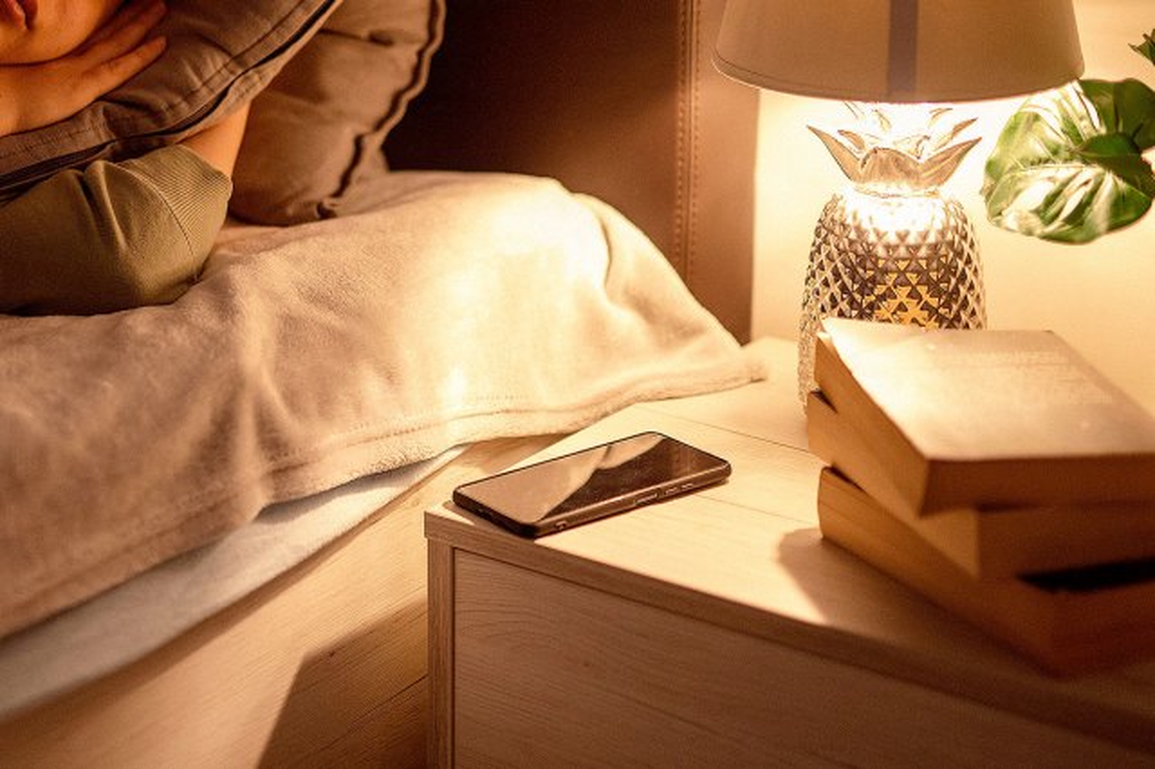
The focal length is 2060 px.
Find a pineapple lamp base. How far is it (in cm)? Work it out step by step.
Pixel: (892, 235)
Edges: (802, 398), (932, 112)
Size in pixels = √((932 - 802)² + (398 - 112)²) = 314 px
True size ≈ 21.1 cm
Depth = focal length × true size / size in pixels = 2060 × 21.1 / 314 = 138.4 cm
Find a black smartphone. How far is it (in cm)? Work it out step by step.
Pixel: (591, 484)
Edges: (461, 506), (728, 463)
Size in pixels = √((728 - 461)² + (506 - 463)²) = 270 px
True size ≈ 17.3 cm
Depth = focal length × true size / size in pixels = 2060 × 17.3 / 270 = 132.0 cm
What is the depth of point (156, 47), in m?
1.48
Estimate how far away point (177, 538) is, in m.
1.23
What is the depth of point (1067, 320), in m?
1.57
